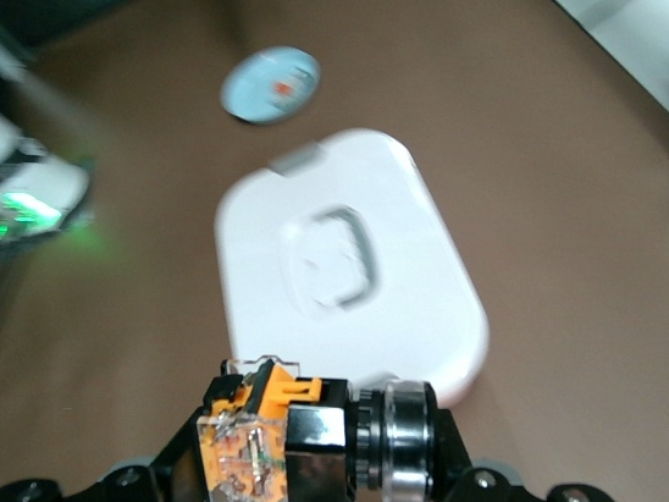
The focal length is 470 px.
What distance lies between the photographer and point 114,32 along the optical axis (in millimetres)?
1296

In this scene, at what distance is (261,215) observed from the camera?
552 mm

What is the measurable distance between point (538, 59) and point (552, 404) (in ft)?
1.774

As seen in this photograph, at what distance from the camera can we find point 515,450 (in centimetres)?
48.0

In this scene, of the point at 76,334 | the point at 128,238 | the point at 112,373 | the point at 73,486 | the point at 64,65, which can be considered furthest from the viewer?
the point at 64,65

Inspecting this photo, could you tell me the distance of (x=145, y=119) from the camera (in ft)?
3.374

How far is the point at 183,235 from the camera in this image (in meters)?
0.808

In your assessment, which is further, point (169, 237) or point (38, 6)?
point (38, 6)

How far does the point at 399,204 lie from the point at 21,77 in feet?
4.372

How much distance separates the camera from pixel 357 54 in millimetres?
897

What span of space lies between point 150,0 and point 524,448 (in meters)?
1.412

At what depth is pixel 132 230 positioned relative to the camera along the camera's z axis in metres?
0.862

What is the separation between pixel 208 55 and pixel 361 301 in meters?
0.847

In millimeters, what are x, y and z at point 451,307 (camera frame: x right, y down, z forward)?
(104, 50, 417)

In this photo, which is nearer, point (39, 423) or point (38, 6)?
point (39, 423)

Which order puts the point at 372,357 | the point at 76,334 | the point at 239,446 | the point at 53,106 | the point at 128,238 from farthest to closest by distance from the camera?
1. the point at 53,106
2. the point at 128,238
3. the point at 76,334
4. the point at 372,357
5. the point at 239,446

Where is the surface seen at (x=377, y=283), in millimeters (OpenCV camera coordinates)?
(42, 32, 455)

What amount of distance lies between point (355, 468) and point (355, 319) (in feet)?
1.024

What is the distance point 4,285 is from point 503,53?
0.989 m

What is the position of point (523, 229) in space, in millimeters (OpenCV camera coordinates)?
(245, -29, 602)

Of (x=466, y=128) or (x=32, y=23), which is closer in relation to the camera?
(x=466, y=128)

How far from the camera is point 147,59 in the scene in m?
1.161

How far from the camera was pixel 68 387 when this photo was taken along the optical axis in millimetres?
728
